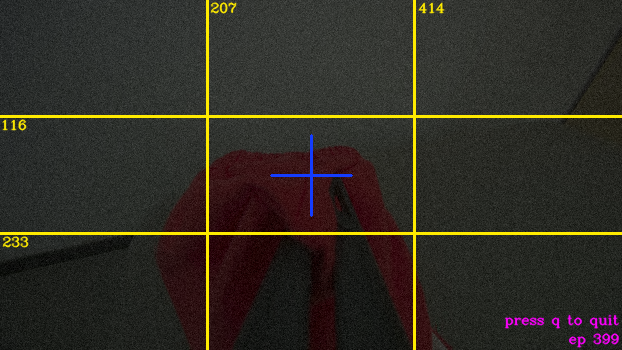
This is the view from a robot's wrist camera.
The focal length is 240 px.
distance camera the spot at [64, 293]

Its depth is about 60 centimetres.

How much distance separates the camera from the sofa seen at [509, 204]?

The camera is 33 centimetres from the sofa seen at [509, 204].

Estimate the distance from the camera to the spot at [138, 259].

Looks like 26 centimetres.

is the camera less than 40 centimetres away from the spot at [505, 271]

Yes

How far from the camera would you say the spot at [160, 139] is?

Estimated at 53 centimetres.

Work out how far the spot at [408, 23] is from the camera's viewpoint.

Around 52 centimetres.

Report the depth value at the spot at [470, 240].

The camera is 28 centimetres from the spot at [470, 240].

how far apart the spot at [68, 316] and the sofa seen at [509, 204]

Somewhere around 96 centimetres.

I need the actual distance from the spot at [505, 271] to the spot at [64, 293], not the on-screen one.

Around 96 centimetres, point to point.

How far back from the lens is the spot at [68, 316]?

Around 56 centimetres.

